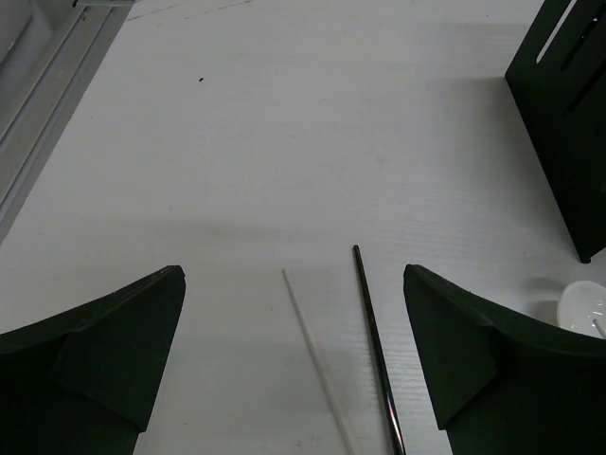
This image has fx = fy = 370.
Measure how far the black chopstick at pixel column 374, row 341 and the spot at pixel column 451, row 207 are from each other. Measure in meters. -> 0.109
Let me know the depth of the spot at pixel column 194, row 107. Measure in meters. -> 0.299
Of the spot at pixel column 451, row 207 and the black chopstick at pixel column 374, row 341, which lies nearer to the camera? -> black chopstick at pixel column 374, row 341
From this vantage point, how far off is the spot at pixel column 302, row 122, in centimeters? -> 29.1
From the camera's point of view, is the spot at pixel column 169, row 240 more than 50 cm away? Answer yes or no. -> No.
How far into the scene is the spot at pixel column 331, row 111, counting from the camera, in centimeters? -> 29.8
